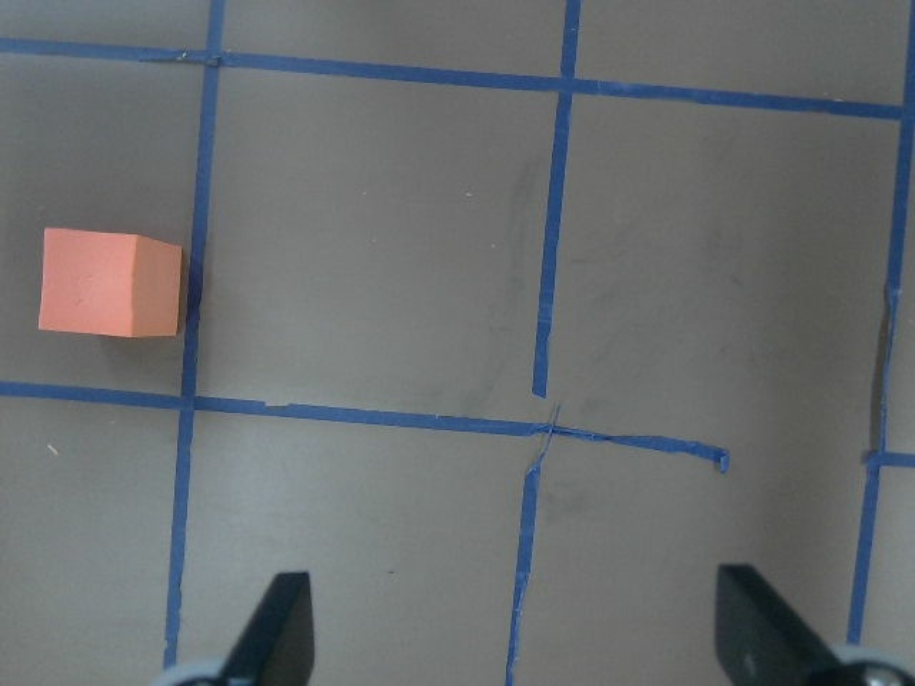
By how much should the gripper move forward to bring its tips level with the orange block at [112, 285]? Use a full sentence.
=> In the gripper's forward direction, the gap from the tips to the orange block at [112, 285] measures 245 millimeters.
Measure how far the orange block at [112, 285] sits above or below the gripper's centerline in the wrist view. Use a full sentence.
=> In the wrist camera image, the vertical offset of the orange block at [112, 285] from the gripper's pointing line is 69 millimeters up.
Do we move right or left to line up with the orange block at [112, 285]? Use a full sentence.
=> The side of the gripper that the orange block at [112, 285] is on is the left.
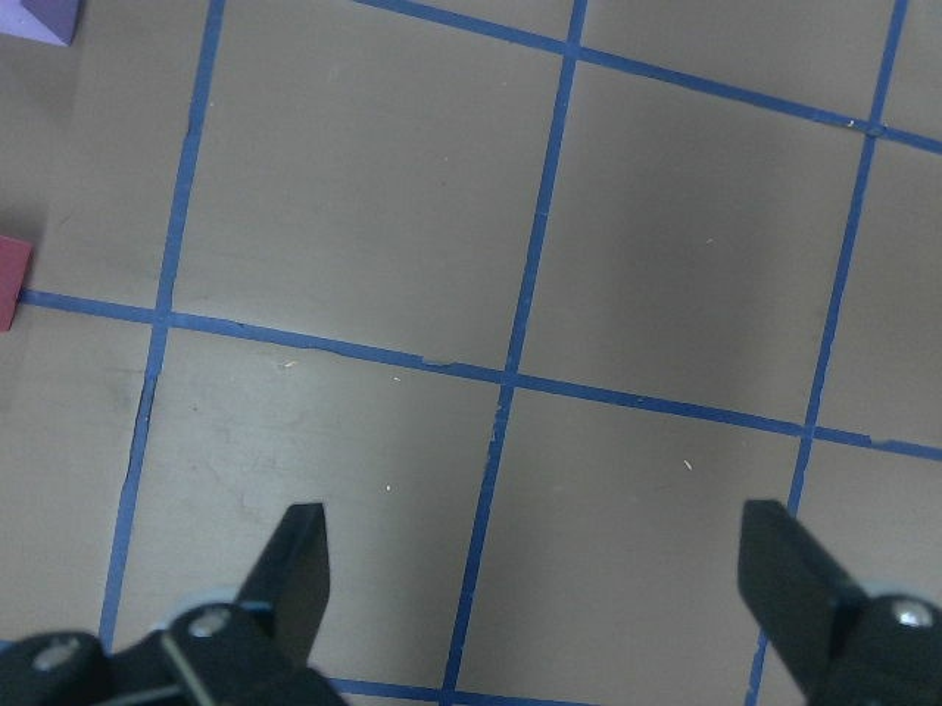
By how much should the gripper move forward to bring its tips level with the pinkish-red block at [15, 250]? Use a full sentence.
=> In the gripper's forward direction, the gap from the tips to the pinkish-red block at [15, 250] measures 273 millimeters.
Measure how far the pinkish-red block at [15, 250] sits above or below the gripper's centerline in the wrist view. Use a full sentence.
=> In the wrist camera image, the vertical offset of the pinkish-red block at [15, 250] from the gripper's pointing line is 44 millimeters up.
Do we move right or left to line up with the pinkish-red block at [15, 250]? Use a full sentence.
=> The side of the gripper that the pinkish-red block at [15, 250] is on is the left.
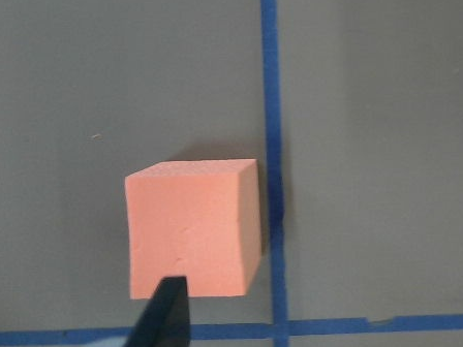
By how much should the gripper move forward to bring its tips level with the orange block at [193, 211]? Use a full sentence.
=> In the gripper's forward direction, the gap from the tips to the orange block at [193, 211] measures 76 millimeters.
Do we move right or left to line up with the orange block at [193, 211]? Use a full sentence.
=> The side of the gripper that the orange block at [193, 211] is on is the left.
